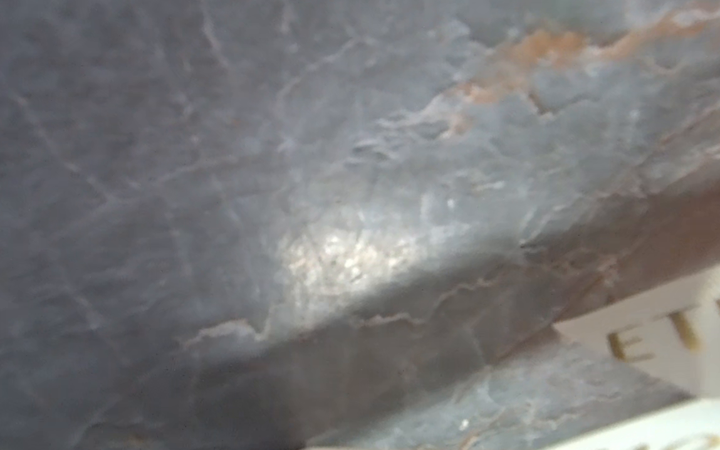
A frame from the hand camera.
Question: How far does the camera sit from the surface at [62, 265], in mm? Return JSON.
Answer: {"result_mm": 55}

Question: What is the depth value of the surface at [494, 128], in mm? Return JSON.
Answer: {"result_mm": 79}

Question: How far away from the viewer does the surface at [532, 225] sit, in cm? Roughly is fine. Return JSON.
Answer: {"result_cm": 9}

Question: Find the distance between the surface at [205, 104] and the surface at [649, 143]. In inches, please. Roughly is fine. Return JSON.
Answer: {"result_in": 3}

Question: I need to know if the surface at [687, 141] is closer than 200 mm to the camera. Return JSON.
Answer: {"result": true}

